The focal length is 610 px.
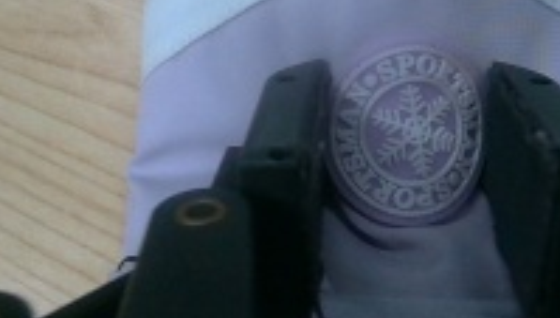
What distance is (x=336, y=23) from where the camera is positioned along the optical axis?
0.318ft

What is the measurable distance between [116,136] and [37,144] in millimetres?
17

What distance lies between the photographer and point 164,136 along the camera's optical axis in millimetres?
103

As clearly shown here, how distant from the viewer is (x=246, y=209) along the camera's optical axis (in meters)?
0.070

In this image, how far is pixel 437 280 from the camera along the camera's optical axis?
0.091m

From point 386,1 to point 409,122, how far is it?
0.066ft

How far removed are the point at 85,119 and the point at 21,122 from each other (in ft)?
0.048

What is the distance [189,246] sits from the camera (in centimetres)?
6.5

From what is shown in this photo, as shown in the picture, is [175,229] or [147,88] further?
[147,88]

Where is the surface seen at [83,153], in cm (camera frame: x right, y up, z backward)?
(-4.1, 0.2, -13.4)

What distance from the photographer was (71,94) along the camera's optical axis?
13.8cm

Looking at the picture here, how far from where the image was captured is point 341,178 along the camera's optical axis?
9.5 cm

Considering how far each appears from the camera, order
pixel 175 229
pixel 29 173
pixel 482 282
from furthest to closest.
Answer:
1. pixel 29 173
2. pixel 482 282
3. pixel 175 229

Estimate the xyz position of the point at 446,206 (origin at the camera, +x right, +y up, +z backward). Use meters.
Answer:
(0.025, -0.007, -0.093)

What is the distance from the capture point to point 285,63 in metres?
0.098

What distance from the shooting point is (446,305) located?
0.291 feet

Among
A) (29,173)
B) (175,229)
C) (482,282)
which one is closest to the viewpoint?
(175,229)

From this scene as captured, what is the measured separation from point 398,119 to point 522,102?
0.020 meters

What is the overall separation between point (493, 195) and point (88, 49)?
0.314ft

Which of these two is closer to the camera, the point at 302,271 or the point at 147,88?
the point at 302,271

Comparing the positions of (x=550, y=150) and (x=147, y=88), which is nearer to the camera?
(x=550, y=150)

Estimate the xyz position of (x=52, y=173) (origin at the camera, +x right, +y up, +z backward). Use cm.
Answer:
(-4.7, -0.2, -13.4)
